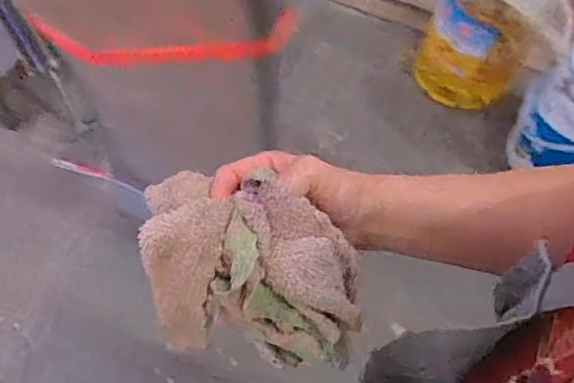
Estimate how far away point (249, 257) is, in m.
0.333
